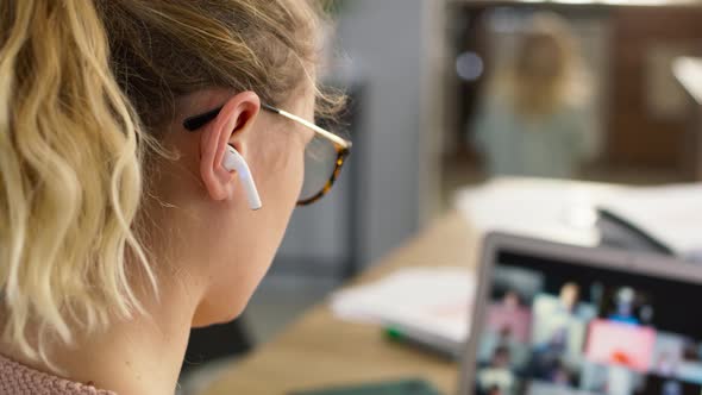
Input: So how far is the white wireless earbud near (243, 174) from point (556, 283)? Round it.
Output: The distance from the white wireless earbud near (243, 174) to point (556, 283) is 29 centimeters.
Input: between point (556, 283) and the white wireless earbud near (243, 174) which is further from camera
Output: Between point (556, 283) and the white wireless earbud near (243, 174), the object deeper in the scene is point (556, 283).
Input: How much extra distance from the camera does the eyeglasses near (315, 154) have compared with point (124, 186)? Round it.
Output: The distance from the camera to the eyeglasses near (315, 154) minus the distance to point (124, 186) comes out to 12 centimeters.
